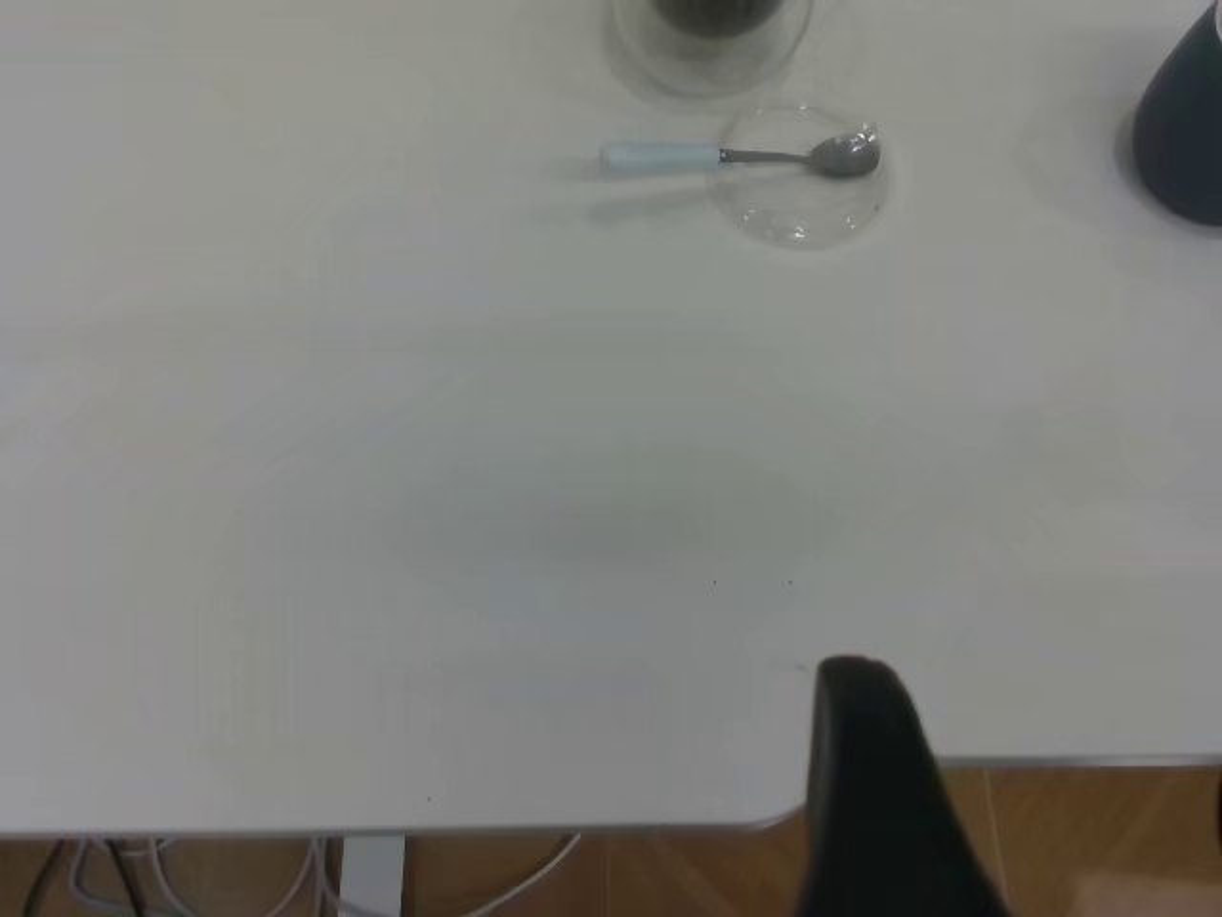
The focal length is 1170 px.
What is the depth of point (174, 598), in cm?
48.8
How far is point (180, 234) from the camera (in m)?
0.56
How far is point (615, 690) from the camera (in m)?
0.48
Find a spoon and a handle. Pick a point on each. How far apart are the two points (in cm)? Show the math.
Spoon: at (850, 153), depth ≈ 59.1 cm
Handle: at (625, 157), depth ≈ 58.5 cm
Difference in the image plane ≈ 11.3 cm
Depth difference = 59.1 - 58.5 = 0.6 cm
Straight-line distance = √(difference in the image plane² + depth difference²) = √(11.3² + 0.6²) = 11.3 cm
